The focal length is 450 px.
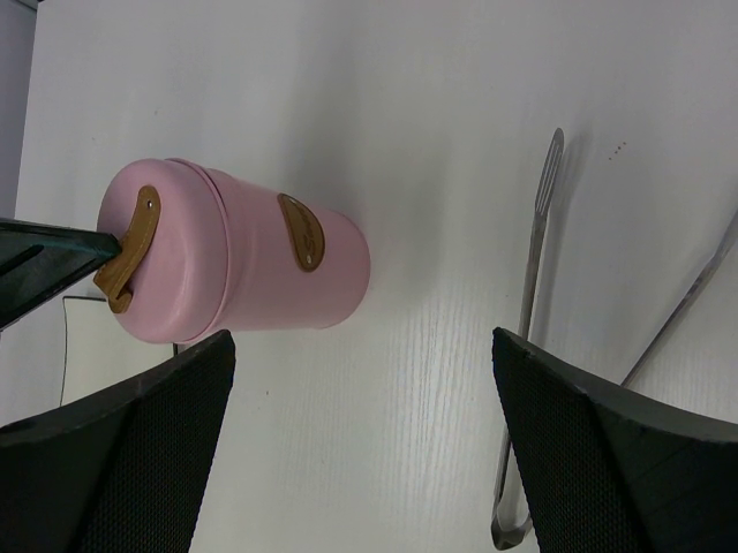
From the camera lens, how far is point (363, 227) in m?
0.38

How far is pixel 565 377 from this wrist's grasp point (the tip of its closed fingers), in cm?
6.7

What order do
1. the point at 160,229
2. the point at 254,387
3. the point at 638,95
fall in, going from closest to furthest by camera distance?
the point at 160,229 < the point at 638,95 < the point at 254,387

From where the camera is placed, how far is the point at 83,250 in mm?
239

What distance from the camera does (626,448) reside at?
7.2 cm

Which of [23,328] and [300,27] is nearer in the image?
[300,27]

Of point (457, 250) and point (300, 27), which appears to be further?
point (300, 27)

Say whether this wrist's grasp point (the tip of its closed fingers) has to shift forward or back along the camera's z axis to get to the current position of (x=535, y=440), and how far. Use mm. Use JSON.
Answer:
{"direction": "back", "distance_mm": 37}

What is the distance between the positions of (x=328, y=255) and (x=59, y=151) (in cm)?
54.0

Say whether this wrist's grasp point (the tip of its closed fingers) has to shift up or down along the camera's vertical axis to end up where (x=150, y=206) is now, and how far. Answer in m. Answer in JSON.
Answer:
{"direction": "up", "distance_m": 0.059}

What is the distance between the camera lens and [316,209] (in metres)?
0.33

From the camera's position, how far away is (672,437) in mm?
63

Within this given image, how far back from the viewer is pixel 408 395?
0.35m

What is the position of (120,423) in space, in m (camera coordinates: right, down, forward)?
(-0.044, 0.026, 0.081)

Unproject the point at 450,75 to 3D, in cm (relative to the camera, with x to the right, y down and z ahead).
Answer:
(6.5, -15.8, 34.9)

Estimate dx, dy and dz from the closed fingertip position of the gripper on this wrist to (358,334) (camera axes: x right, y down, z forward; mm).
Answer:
(-5, 27, 226)

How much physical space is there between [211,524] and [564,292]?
0.40m

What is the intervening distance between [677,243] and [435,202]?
161 millimetres

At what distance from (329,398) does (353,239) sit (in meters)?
0.14

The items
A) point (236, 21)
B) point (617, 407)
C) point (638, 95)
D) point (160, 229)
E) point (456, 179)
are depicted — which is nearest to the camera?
point (617, 407)

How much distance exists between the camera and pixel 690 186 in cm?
26.9

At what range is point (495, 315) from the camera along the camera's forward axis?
1.052ft

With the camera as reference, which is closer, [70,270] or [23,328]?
[70,270]

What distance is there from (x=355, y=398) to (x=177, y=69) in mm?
424

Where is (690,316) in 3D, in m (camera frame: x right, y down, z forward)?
(0.192, 0.023, 0.264)

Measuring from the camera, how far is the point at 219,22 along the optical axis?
48.5 centimetres

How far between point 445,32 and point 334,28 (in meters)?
0.11
